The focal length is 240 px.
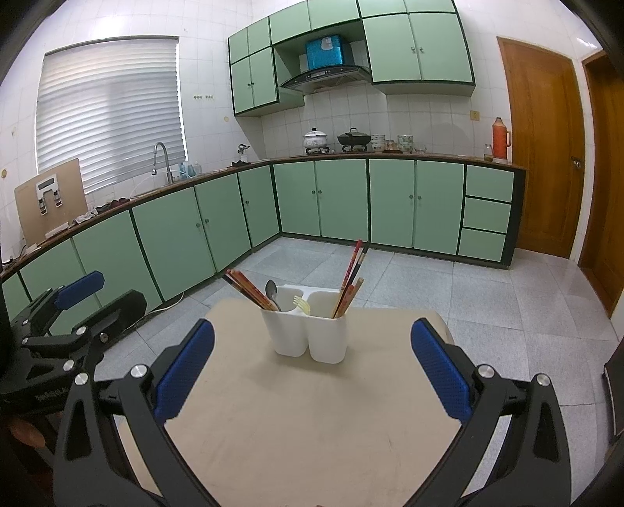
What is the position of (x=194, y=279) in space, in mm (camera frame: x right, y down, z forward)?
(-863, 178, 1594)

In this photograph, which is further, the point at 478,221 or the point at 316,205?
the point at 316,205

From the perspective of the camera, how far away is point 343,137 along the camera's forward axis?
1.86 meters

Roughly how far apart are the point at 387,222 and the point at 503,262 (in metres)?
0.99

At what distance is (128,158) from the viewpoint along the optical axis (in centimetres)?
139.4

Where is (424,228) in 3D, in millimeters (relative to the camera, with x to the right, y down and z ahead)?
(830, -203, 1652)

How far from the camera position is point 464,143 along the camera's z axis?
1.60 m

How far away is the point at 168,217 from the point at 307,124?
1.74m

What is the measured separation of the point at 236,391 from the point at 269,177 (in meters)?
2.05

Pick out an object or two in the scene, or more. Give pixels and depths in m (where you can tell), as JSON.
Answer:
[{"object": "metal spoon", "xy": [272, 292]}, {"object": "yellow fork", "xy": [301, 304], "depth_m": 0.383}]

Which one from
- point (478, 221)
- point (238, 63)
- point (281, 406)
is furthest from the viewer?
point (238, 63)

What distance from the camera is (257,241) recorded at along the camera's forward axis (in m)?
2.13

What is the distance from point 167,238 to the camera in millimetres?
1374

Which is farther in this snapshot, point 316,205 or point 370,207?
point 316,205

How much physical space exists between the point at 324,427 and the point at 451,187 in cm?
162.4

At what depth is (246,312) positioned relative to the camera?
569 mm

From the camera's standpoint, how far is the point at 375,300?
1347 millimetres

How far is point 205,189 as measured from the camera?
1.55m
